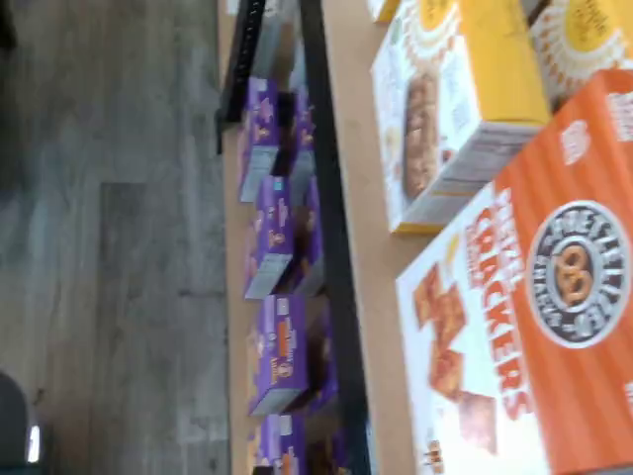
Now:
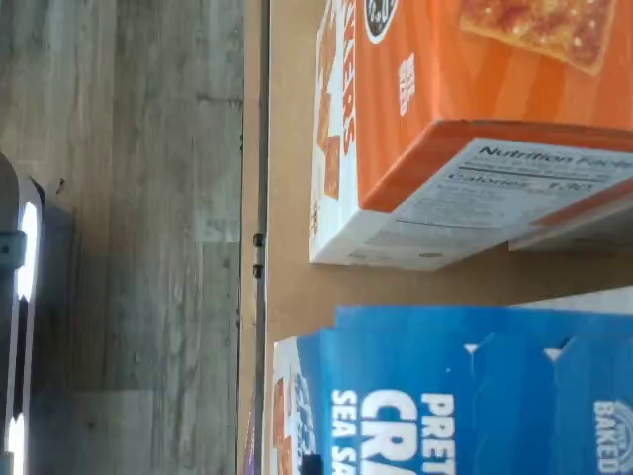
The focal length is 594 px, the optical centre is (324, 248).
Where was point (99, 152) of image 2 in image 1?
[79, 357]
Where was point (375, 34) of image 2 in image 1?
[565, 339]
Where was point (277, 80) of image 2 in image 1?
[369, 324]
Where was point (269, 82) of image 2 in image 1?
[361, 326]
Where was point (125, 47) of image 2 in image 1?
[107, 252]
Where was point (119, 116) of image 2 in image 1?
[101, 318]
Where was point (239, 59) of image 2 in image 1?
[218, 257]
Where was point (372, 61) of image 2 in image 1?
[564, 359]
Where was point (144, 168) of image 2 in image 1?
[126, 369]
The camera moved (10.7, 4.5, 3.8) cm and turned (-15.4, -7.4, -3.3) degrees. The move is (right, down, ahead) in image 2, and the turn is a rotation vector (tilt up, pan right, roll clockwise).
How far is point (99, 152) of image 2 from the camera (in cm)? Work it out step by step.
Same point in image 1: (79, 357)
Lens distortion: small
Corrected for the turn = (79, 357) rotated by (15.4, 7.4, 3.3) degrees = (166, 183)
Shift in x = 166 - 99 = 67 px
Pixels from centre = 166 - 324 = -158 px
Depth = (focal length · move right - pixels from centre · move ahead) / shift = (594 · 10.7 - (-158) · 3.8) / 67 = (6355.8 - (-600.4)) / 67 = 6956.2 / 67 = 103.8 cm
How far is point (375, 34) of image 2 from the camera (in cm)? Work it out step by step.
Same point in image 1: (565, 339)
Lens distortion: small
Corrected for the turn = (565, 339) rotated by (15.4, 7.4, 3.3) degrees = (656, 196)
Shift in x = 656 - 375 = 281 px
Pixels from centre = 656 - 324 = 332 px
Depth = (focal length · move right - pixels from centre · move ahead) / shift = (594 · 10.7 - 332 · 3.8) / 281 = (6355.8 - 1261.6) / 281 = 5094.2 / 281 = 18.1 cm
